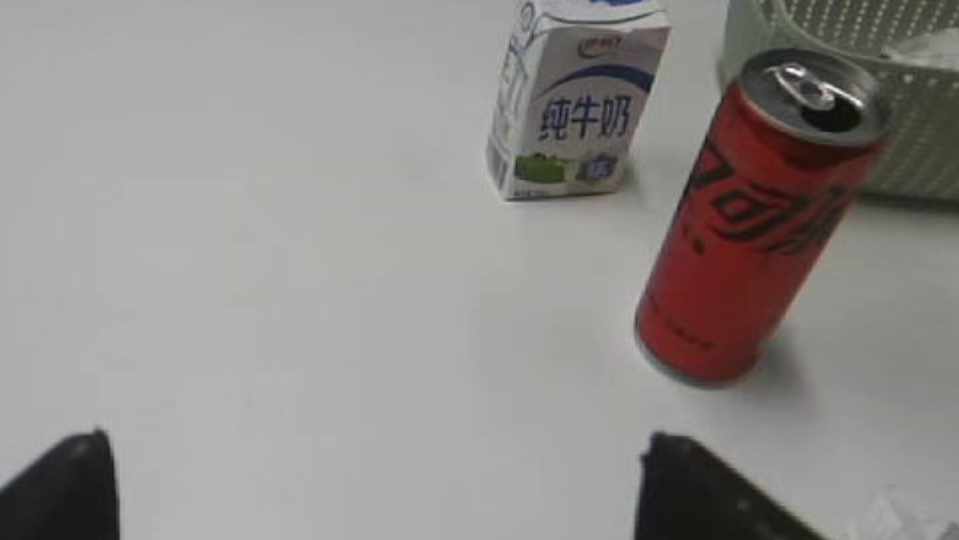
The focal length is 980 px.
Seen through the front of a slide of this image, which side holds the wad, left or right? right
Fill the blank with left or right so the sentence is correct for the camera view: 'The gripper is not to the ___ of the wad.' right
